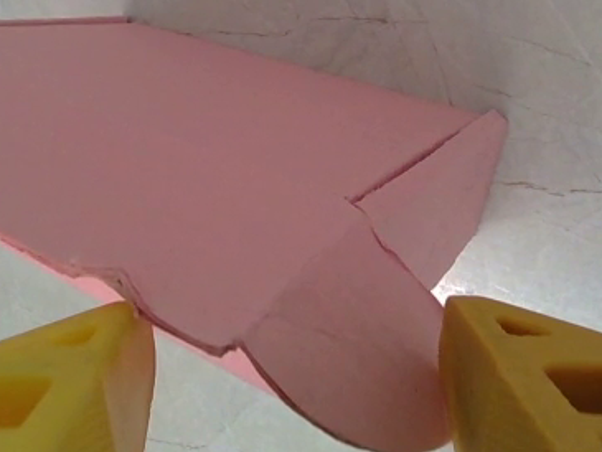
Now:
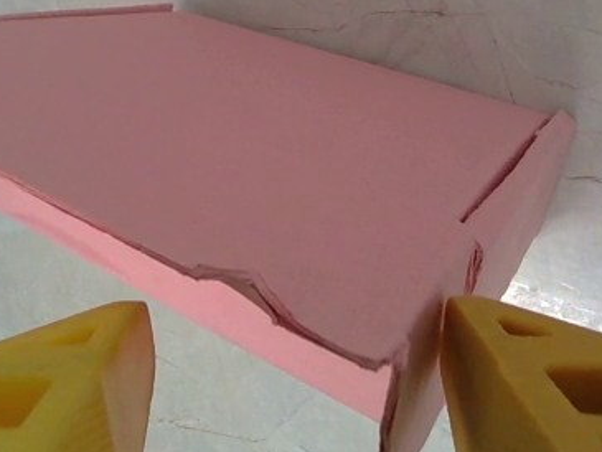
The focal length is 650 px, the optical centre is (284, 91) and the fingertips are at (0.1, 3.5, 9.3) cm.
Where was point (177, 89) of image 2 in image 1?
[116, 92]
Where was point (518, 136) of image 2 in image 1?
[442, 130]
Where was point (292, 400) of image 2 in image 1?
[233, 405]
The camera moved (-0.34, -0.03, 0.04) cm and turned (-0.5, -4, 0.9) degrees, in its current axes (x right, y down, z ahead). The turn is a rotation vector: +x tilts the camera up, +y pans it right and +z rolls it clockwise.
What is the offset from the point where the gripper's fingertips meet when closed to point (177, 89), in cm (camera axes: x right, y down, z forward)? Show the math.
Match in image 1: (116, 92)
Lens distortion: small
Without the rotation = (116, 92) rotated by (0.5, 4, -0.9) degrees = (164, 89)
Shift in x = 164 - 177 = -13 px
Pixels from centre = 164 - 284 = -120 px
Depth = (focal length · move right - pixels from centre · move ahead) / shift = (650 · (-0.34) - (-120) · 0.04) / (-13) = (-221 - (-4.8)) / (-13) = -216.2 / (-13) = 16.6 cm
Right of the camera = (x - centre x) · depth / focal length = (177 - 284) · 16.6 / 650 = -2.7 cm
Down from the camera = (y - centre y) · depth / focal length = (89 - 91) · 16.6 / 650 = -0.1 cm
Offset = (right, down, depth) - fingertips = (-2.7, -0.1, 16.6) - (0.1, 3.5, 9.3) = (-2.8, -3.6, 7.3) cm
If I closed now, would that point be between the fingertips? no
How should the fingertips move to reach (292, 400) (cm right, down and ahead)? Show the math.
Match in image 1: (233, 405)
Lens distortion: small
Without the rotation = (233, 405) rotated by (0.5, 4, -0.9) degrees = (283, 398)
Shift in x = 283 - 292 = -9 px, too small to triangulate
Depth ≈ 26.5 cm
Right of the camera = (x - centre x) · depth / focal length = (292 - 284) · 26.5 / 650 = 0.3 cm
Down from the camera = (y - centre y) · depth / focal length = (400 - 91) · 26.5 / 650 = 12.6 cm
Offset = (right, down, depth) - fingertips = (0.3, 12.6, 26.5) - (0.1, 3.5, 9.3) = (0.2, 9.1, 17.2) cm
If I closed now, would that point be between the fingertips? no
